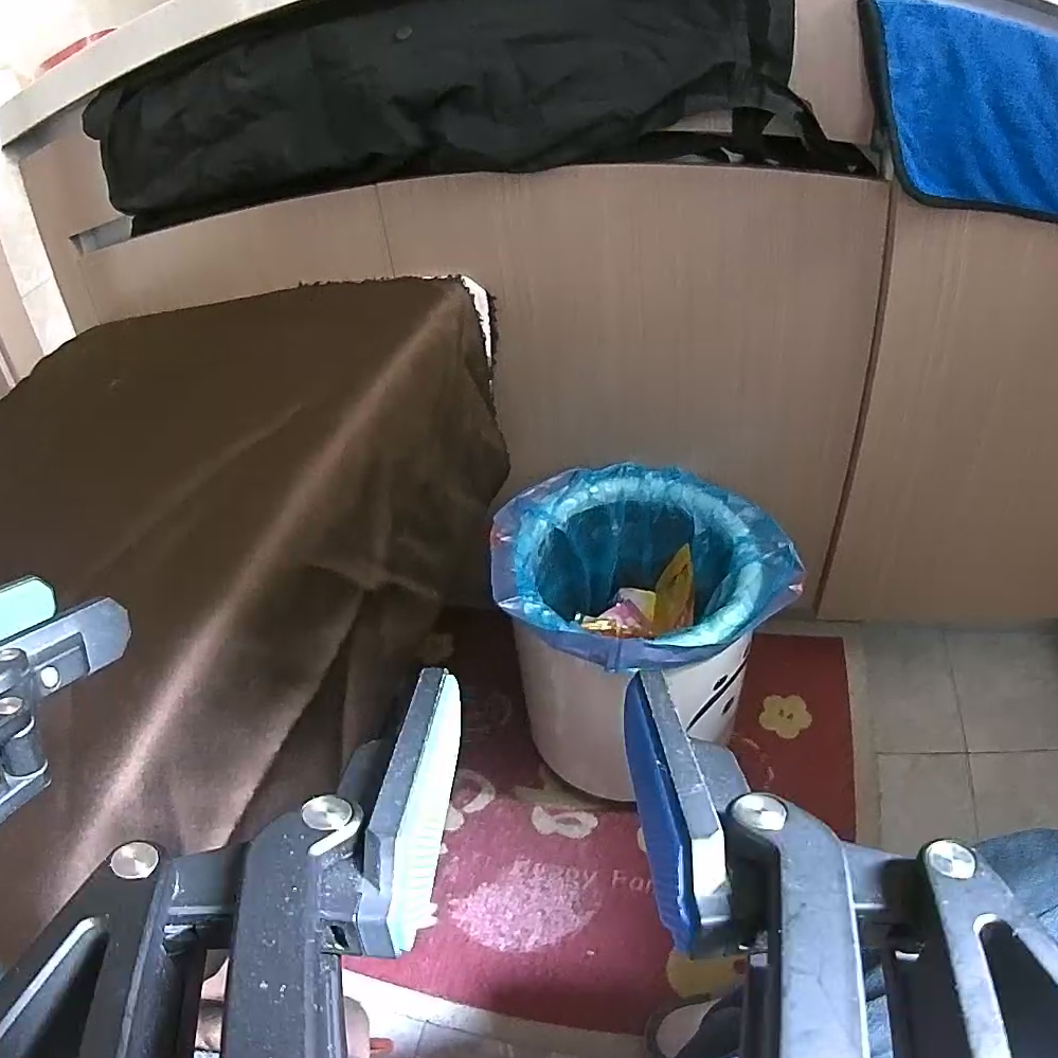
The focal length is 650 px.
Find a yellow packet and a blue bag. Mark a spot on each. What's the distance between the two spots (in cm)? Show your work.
Yellow packet: pixel (676, 589), depth ≈ 64.5 cm
Blue bag: pixel (581, 536), depth ≈ 67.0 cm
Gap across the image ≈ 10.8 cm
Depth gap = 67.0 - 64.5 = 2.5 cm
Distance = sqrt(gap across the image^2 + depth gap^2) = sqrt(10.8^2 + 2.5^2) = 11.1 cm
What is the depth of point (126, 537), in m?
0.323
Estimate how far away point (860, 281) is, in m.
0.487
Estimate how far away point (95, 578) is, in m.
0.298
